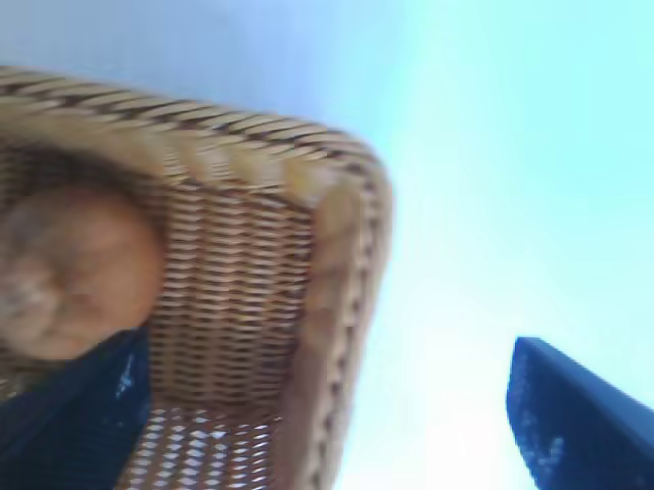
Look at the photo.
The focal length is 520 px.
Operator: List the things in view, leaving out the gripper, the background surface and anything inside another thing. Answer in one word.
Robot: Basket
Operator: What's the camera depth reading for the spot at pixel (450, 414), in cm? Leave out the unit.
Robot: 29.9
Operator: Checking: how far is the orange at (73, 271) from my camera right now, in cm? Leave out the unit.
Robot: 23.1
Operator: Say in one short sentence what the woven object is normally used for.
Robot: It is normally used for holding or carrying things.
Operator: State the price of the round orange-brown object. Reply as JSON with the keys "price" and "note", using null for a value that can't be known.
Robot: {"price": null, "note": "The price can't be told from the photo."}
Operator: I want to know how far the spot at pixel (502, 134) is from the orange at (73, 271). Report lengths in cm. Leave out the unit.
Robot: 22.4
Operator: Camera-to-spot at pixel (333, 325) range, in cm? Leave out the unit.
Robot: 22.2
